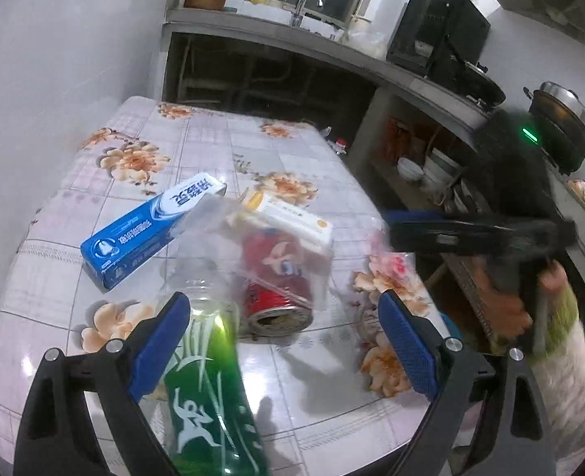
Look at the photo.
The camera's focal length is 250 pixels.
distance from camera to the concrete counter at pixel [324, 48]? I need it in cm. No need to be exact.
I'd estimate 89 centimetres.
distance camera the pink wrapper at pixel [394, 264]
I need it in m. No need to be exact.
I'd estimate 0.37 metres.
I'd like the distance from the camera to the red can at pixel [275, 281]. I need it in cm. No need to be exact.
Depth: 21 centimetres.
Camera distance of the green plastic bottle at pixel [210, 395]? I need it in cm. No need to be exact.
It's roughly 13 centimetres from the lens.
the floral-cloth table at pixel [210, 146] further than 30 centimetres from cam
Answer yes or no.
Yes
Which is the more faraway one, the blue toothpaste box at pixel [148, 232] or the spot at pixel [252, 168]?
I think the spot at pixel [252, 168].
